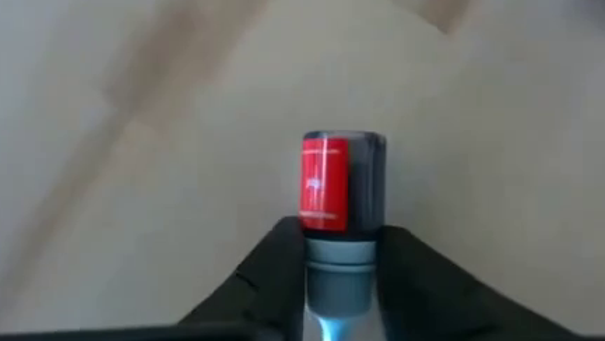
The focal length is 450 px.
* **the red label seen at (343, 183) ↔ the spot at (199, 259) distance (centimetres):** 5.6
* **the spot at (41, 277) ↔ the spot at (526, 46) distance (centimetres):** 15.6
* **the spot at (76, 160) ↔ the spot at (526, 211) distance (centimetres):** 13.1
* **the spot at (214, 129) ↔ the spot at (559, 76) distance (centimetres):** 10.4
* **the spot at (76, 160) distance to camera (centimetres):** 13.0
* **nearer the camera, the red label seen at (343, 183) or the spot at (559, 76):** red label seen at (343, 183)
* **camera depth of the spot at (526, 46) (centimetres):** 13.5
